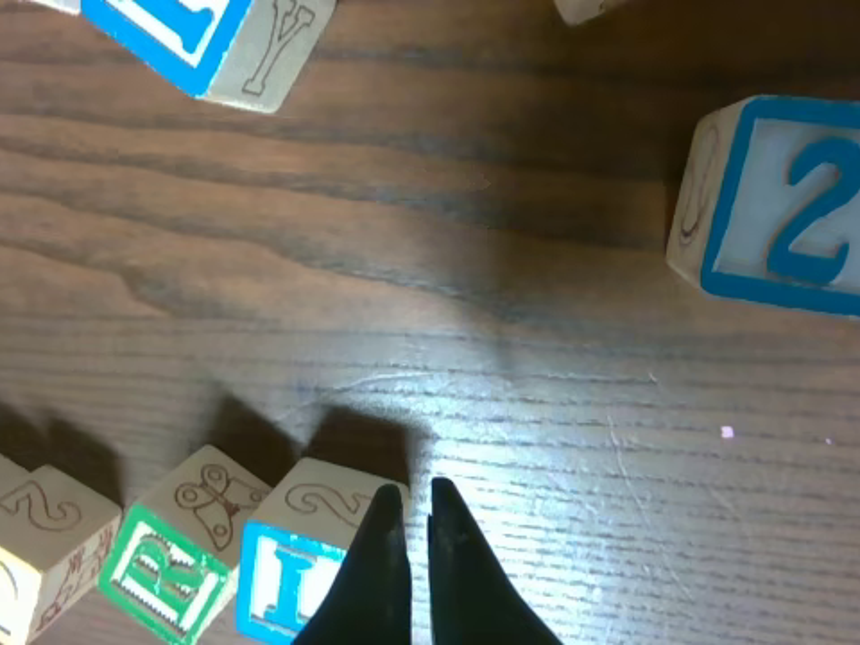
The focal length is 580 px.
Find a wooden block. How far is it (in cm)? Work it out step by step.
Location: (825, 178)
Edge pixels: (804, 309), (834, 103)
Apparent size = sqrt((834 - 804)**2 + (309 - 103)**2) = 208 px
Actual size ~ 2.9 cm
Distance = focal length * actual size / apparent size = 580 * 2.9 / 208 = 8.1 cm
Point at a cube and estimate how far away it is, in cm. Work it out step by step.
Location: (167, 579)
Edge pixels: (134, 503), (237, 578)
Apparent size = sqrt((237 - 134)**2 + (578 - 503)**2) = 127 px
Actual size ~ 2.9 cm
Distance = focal length * actual size / apparent size = 580 * 2.9 / 127 = 13.2 cm
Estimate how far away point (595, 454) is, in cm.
13.1
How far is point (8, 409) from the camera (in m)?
0.173
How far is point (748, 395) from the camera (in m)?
0.120
